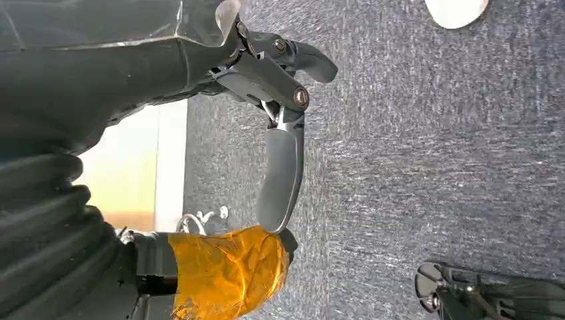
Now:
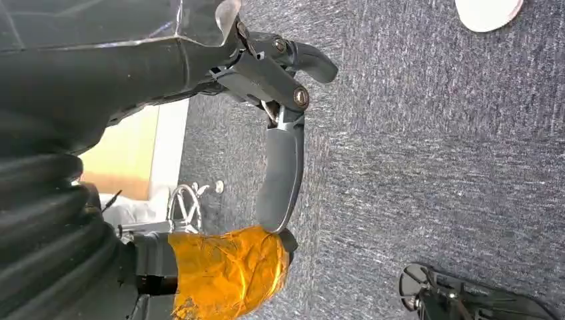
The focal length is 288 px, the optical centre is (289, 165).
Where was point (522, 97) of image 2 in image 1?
[505, 83]
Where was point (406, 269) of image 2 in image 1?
[420, 268]
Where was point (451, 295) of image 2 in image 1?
[468, 289]
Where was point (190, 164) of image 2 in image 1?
[193, 193]
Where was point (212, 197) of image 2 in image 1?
[217, 224]
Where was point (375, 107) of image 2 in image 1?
[366, 112]
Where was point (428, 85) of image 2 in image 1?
[414, 84]
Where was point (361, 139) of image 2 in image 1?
[357, 145]
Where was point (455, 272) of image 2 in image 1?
[469, 265]
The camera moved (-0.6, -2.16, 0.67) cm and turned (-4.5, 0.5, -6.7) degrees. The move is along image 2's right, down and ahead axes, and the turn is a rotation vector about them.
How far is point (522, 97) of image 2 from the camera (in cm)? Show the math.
Same point in image 1: (505, 83)
Lens distortion: small
Without the rotation = (505, 83) rotated by (4.5, -0.5, 6.7) degrees = (515, 85)
Disparity in y = 85 - 97 = -12 px
Pixels from centre = 85 - 165 = -80 px
Depth = (focal length * move down - pixels from centre * move ahead) / disparity = (288 * (-2.16) - (-80) * 0.67) / (-12) = (-622.08 - (-53.6)) / (-12) = -568.48 / (-12) = 47.4 cm
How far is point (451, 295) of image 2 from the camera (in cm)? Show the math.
Same point in image 1: (468, 289)
Lens distortion: small
Without the rotation = (468, 289) rotated by (4.5, -0.5, 6.7) degrees = (445, 281)
Disparity in y = 281 - 295 = -14 px
Pixels from centre = 281 - 165 = 116 px
Depth = (focal length * move down - pixels from centre * move ahead) / disparity = (288 * (-2.16) - 116 * 0.67) / (-14) = (-622.08 - 77.72) / (-14) = -699.8 / (-14) = 50.0 cm
